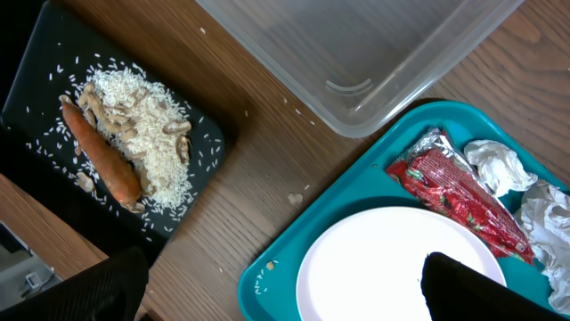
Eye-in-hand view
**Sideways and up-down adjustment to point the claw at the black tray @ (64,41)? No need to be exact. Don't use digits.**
Twenty-three centimetres to the left, then five centimetres up

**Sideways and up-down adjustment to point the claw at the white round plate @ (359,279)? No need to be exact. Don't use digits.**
Seven centimetres to the right, then sixteen centimetres down

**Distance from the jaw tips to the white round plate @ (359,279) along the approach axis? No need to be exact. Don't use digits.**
Fourteen centimetres

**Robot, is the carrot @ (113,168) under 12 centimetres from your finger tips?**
No

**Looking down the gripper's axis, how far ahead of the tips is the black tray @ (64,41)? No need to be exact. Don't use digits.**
Twenty-five centimetres

